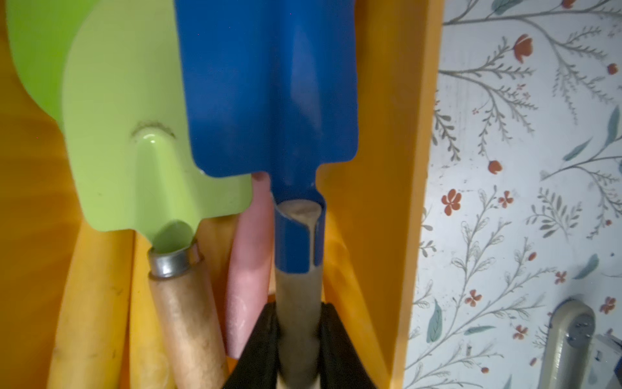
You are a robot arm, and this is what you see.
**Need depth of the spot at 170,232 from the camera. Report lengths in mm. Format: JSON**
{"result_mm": 92}

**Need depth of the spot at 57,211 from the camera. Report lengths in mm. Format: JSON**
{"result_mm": 102}

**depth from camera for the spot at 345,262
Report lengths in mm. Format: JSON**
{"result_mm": 126}

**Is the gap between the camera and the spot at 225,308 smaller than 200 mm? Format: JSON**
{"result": true}

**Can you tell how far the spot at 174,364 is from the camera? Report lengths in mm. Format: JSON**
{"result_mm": 97}

